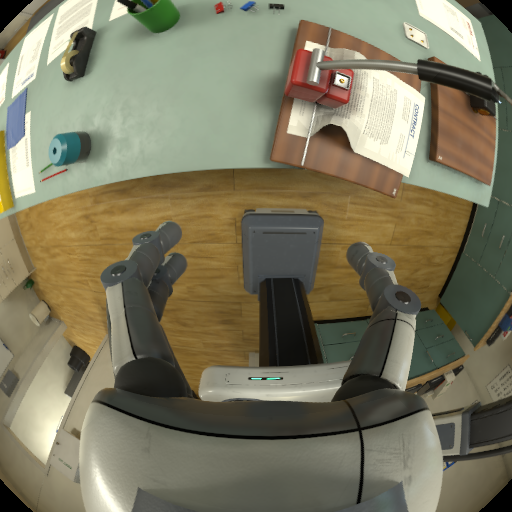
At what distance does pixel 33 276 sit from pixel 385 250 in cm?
435.5

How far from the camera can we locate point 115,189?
3.996 feet

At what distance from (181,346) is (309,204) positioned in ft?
6.52

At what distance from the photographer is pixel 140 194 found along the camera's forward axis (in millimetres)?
1247

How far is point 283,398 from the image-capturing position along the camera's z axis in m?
0.42

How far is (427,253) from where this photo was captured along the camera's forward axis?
1.44m

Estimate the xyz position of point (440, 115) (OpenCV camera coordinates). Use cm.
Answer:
(43.5, -33.2, 25.6)

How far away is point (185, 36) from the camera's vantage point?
0.23m

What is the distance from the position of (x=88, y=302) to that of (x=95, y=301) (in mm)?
163

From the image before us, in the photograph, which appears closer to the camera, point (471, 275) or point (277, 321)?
point (277, 321)

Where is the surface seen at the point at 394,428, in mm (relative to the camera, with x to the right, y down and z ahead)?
(25, 31, 21)

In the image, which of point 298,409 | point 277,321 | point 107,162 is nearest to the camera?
point 298,409

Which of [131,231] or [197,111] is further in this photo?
[131,231]

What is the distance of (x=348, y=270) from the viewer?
1.53 m

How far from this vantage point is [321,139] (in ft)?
1.07

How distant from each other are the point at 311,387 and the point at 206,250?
1212 millimetres

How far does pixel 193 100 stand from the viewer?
0.32m

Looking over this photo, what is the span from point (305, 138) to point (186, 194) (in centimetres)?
109.8

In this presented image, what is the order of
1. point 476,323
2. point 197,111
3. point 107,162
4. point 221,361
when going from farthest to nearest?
1. point 221,361
2. point 476,323
3. point 107,162
4. point 197,111

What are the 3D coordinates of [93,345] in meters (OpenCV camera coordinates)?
(-2.617, 1.441, 2.337)

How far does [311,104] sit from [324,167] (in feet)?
0.41

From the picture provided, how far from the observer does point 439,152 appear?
303mm
